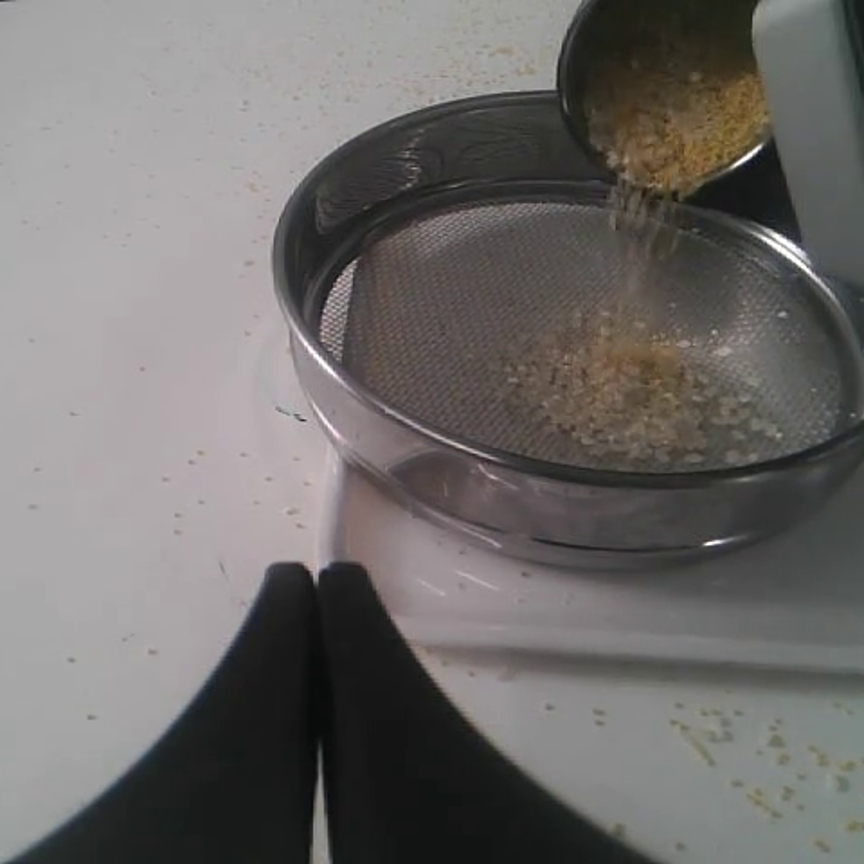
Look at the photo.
the sieve located at (449, 326) depth value: 34.8 cm
L/R of the sieve located at (449, 326) w.r.t. gripper: right
